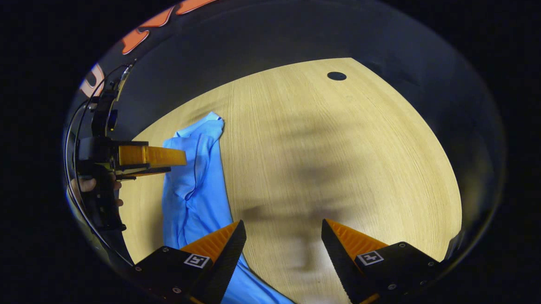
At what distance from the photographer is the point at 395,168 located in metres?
0.181

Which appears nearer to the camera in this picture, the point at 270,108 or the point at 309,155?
the point at 309,155

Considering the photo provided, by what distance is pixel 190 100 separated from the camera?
49.2 cm

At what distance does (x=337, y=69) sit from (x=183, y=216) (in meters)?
0.583

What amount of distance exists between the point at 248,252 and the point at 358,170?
22.9 centimetres

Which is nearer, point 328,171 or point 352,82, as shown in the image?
point 328,171

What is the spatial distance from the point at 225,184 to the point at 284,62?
0.461 m

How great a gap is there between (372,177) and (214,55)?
1.701 ft

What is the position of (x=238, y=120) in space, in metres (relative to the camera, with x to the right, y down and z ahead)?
(-0.075, -0.085, 0.338)

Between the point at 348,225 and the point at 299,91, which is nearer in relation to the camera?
the point at 348,225

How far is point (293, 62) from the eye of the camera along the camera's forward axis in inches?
16.80

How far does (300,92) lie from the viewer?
33.3cm

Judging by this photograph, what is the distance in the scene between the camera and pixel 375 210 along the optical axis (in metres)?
0.162

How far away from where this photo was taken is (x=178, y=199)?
247mm

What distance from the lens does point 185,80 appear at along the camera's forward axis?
38.8cm

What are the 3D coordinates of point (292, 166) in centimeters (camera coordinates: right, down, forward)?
(3.6, 2.7, 23.9)

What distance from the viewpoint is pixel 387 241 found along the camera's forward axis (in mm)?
127
